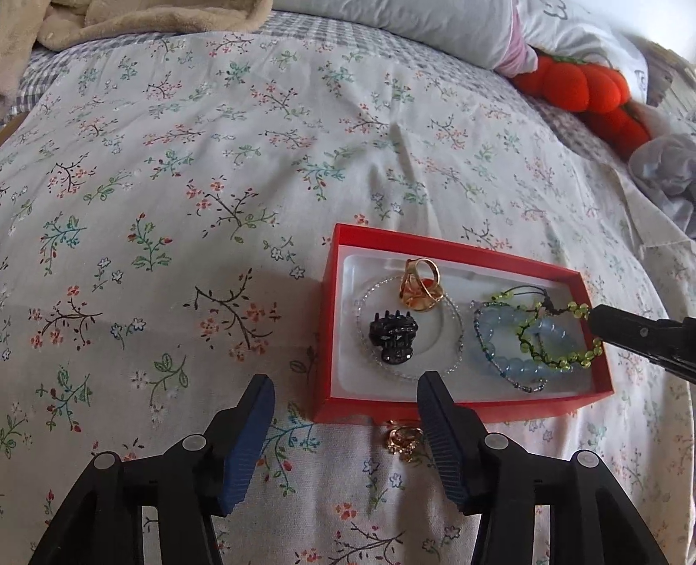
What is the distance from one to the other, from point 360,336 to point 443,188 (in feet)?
0.628

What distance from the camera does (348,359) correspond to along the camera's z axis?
5.67 inches

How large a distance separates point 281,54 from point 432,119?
0.214 m

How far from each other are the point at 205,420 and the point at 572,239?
39.1cm

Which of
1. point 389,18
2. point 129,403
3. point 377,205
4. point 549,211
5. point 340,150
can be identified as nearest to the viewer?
point 129,403

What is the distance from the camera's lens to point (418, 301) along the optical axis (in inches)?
6.64

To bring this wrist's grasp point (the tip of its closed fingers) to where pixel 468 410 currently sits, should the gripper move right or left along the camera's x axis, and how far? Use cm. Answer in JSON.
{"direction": "right", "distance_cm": 3.6}

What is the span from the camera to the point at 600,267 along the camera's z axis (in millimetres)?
295

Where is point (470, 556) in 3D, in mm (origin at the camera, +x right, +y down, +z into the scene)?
(68, 149, 125)

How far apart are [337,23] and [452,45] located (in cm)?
24.6

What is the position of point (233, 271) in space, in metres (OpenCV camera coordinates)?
(-0.071, -0.013, 0.188)

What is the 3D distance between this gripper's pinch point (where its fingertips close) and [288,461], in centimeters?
6.4

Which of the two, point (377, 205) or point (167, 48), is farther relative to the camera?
point (167, 48)

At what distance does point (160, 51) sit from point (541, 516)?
2.094 ft

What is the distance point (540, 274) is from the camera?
0.187 m

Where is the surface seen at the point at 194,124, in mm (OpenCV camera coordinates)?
(-158, -172, 265)

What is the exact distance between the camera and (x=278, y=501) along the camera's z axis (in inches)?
5.30

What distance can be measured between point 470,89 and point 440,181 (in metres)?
0.249

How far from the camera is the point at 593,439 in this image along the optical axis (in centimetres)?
18.6

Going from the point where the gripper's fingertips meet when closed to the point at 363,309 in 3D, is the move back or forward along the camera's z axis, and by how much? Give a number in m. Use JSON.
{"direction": "forward", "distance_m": 0.032}

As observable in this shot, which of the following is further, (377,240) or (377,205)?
(377,205)

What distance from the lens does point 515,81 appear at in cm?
58.4

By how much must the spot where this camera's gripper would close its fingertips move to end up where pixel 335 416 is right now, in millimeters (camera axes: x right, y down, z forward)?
(-6, 23, 12)

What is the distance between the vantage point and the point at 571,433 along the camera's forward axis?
0.603ft

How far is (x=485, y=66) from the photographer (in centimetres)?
53.6

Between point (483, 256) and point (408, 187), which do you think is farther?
point (408, 187)

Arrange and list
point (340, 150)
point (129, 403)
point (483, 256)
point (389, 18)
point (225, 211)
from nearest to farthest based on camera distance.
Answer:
point (129, 403) < point (483, 256) < point (225, 211) < point (340, 150) < point (389, 18)
